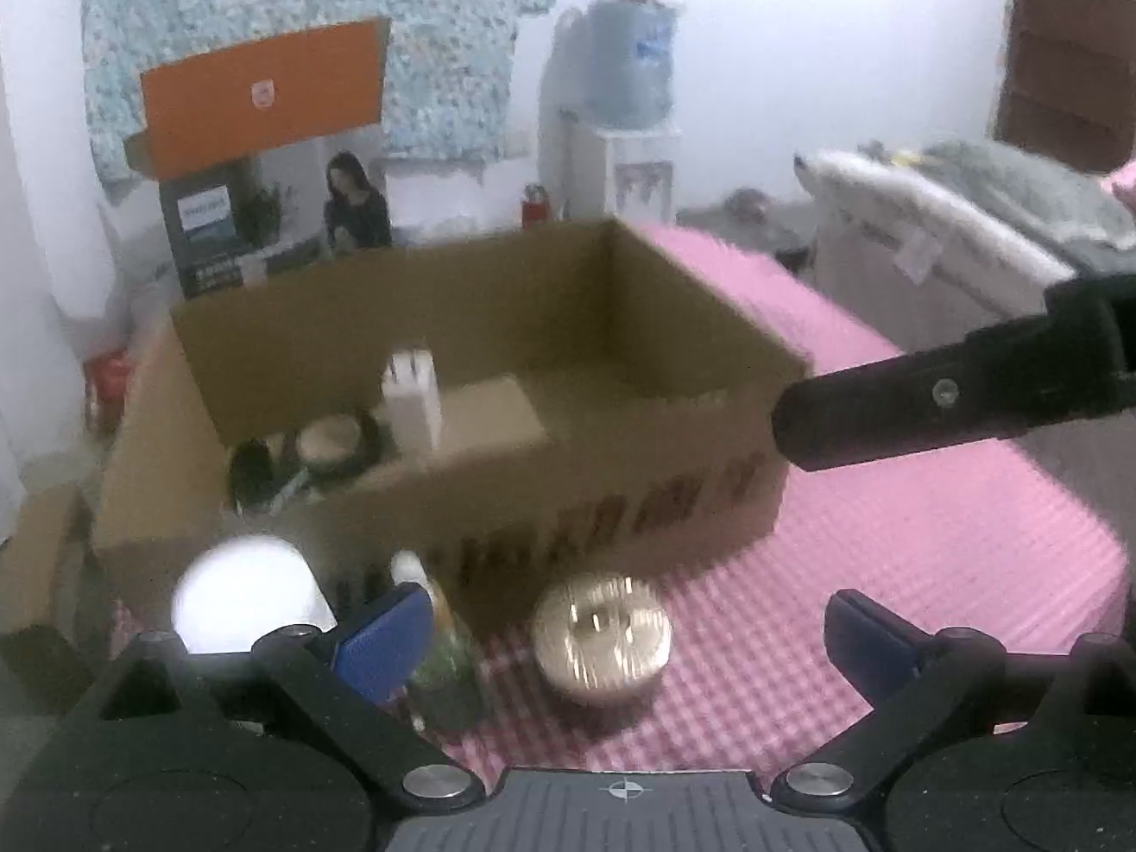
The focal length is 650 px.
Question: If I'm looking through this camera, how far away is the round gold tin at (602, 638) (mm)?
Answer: roughly 251 mm

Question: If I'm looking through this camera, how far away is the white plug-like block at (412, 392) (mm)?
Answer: roughly 368 mm

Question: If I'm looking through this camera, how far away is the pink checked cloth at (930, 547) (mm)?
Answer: roughly 355 mm

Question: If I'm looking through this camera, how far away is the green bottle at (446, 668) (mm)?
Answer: roughly 225 mm

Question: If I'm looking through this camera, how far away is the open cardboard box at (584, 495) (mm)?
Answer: roughly 266 mm

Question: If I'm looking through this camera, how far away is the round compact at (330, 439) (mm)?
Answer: roughly 383 mm

